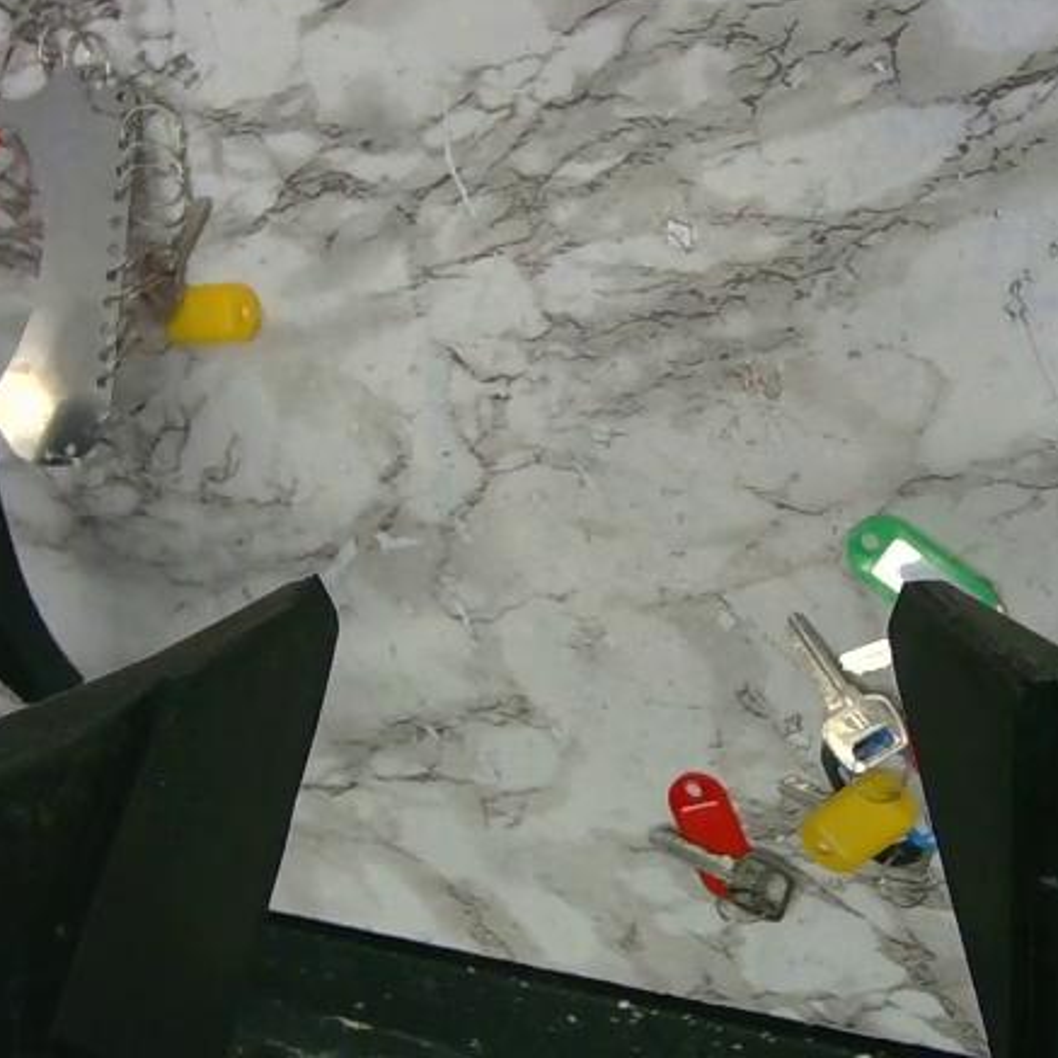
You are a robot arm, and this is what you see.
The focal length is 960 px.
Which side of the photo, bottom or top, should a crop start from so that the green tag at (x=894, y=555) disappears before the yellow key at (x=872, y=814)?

top

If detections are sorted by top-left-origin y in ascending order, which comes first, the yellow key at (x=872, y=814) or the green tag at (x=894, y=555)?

the green tag

